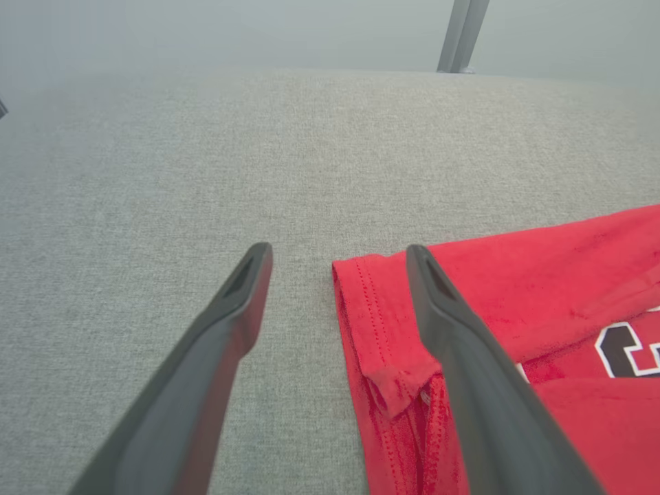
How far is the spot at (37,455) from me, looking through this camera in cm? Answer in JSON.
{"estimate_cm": 16}
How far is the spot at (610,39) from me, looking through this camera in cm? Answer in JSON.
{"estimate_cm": 67}
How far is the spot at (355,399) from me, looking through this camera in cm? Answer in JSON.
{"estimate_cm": 17}
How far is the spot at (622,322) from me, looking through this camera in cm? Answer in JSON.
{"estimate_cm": 20}
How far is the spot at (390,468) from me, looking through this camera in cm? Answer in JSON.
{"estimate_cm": 16}
